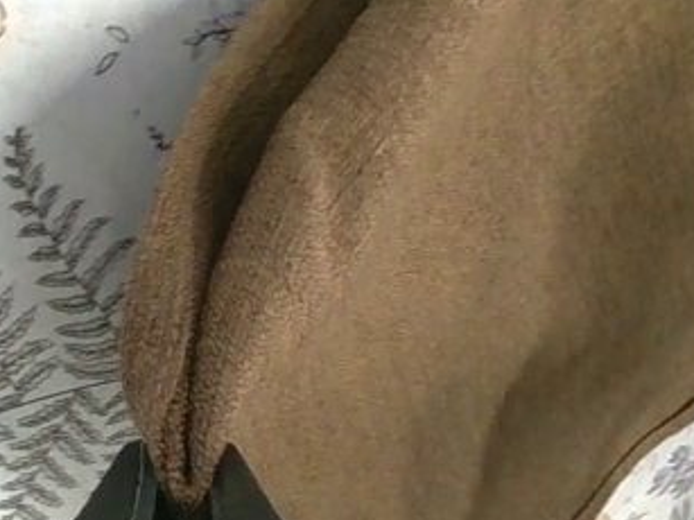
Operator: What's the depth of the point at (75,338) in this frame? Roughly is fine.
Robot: about 18 cm
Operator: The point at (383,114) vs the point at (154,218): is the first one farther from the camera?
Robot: yes
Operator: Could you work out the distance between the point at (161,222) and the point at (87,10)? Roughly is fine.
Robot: about 4 cm
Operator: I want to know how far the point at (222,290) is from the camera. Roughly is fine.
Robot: about 16 cm
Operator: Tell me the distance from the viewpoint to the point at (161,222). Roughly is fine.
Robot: about 16 cm
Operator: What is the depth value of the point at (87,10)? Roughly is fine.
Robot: about 16 cm
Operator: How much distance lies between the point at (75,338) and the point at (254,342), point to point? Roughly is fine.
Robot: about 4 cm
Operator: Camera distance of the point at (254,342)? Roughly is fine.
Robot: about 16 cm
